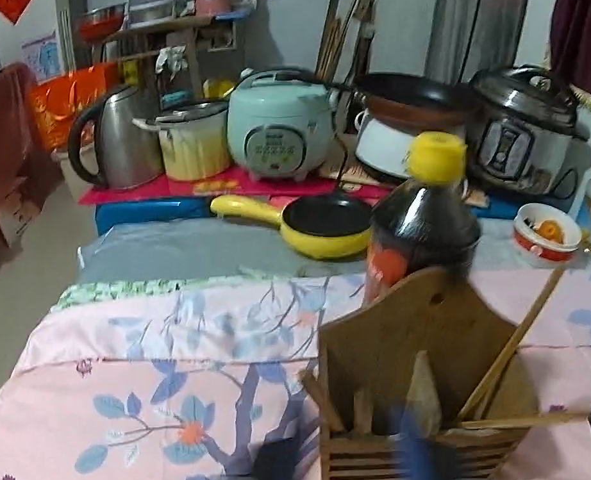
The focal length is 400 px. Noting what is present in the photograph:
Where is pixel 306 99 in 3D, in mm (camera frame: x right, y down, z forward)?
(14, -266, 710)

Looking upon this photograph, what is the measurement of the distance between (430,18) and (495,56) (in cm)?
49.0

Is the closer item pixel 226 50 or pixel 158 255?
pixel 158 255

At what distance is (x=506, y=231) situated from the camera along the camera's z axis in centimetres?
64.3

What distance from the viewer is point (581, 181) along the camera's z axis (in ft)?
2.49

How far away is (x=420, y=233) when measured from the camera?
0.23 metres

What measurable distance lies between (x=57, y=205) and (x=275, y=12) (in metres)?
1.51

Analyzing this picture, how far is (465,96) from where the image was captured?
740 millimetres

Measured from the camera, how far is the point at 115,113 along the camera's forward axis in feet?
2.48

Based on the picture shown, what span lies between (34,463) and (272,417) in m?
0.27

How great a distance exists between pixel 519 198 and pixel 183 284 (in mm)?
685

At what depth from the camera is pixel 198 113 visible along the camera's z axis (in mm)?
762

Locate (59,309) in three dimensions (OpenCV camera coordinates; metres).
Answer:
(-0.353, 0.083, 0.503)

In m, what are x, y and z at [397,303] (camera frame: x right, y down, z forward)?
(0.062, 0.039, 0.235)

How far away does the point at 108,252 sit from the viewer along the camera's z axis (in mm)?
657

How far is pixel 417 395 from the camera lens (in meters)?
0.24

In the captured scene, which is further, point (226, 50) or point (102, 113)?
point (226, 50)

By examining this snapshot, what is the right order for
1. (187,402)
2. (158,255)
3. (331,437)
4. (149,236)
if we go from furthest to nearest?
1. (149,236)
2. (158,255)
3. (187,402)
4. (331,437)

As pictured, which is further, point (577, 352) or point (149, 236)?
point (149, 236)

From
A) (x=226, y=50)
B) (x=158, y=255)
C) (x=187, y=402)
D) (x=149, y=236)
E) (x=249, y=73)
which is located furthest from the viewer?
(x=226, y=50)

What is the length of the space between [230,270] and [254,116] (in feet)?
1.01

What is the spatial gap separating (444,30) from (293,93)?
1560 mm

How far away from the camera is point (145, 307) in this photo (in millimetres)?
481
